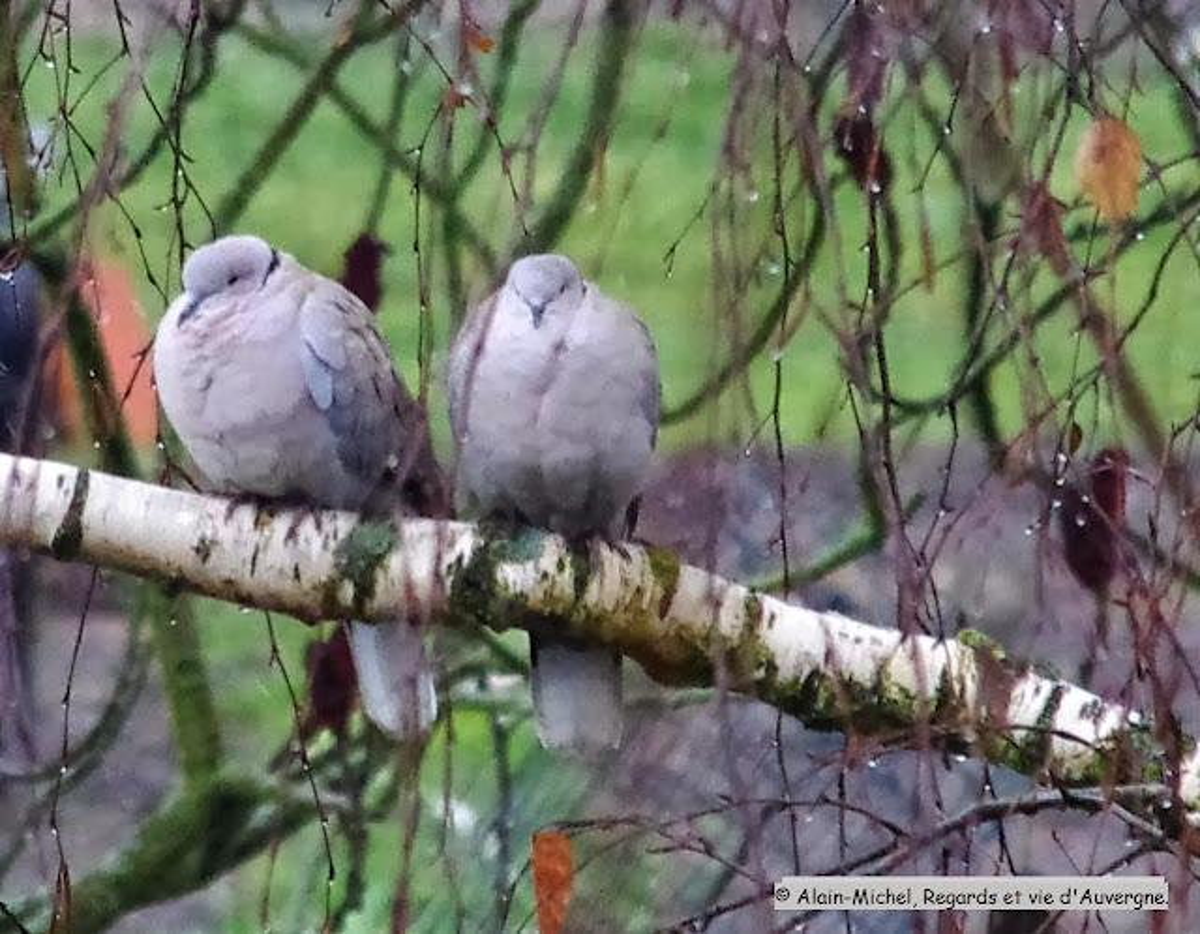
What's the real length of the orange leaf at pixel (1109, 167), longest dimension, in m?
about 0.051 m

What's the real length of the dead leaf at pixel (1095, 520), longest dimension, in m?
about 0.077 m

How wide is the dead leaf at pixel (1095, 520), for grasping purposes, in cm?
about 3.7 cm

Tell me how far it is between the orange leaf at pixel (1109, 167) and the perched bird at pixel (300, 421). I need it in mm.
about 453 mm

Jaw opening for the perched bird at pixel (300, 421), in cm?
about 12.0 cm

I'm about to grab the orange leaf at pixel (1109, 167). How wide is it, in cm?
about 3.2 cm

